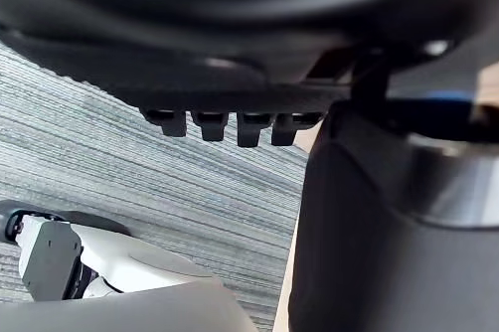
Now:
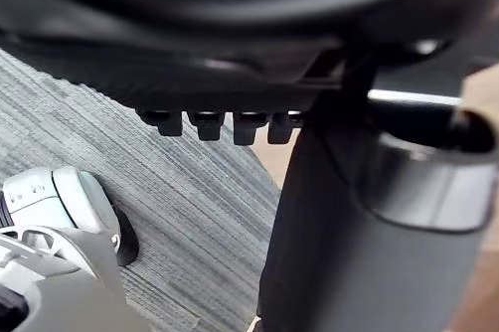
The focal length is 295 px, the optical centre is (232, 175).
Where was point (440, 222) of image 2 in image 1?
moved
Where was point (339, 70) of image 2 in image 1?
on the gripper
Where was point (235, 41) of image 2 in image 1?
on the gripper
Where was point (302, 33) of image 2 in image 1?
on the gripper
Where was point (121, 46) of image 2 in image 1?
on the gripper
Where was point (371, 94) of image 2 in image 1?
moved
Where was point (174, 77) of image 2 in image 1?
on the gripper
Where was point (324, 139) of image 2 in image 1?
on the gripper
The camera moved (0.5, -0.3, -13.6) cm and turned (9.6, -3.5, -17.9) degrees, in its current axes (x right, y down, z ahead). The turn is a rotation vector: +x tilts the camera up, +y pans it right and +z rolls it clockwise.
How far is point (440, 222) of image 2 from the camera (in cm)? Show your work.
Same point in image 1: it moved, so can't triangulate
Estimated depth ≈ 4.2 cm
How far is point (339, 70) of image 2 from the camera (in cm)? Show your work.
Same point in image 1: it moves with the camera, so can't triangulate
Estimated depth ≈ 5.3 cm
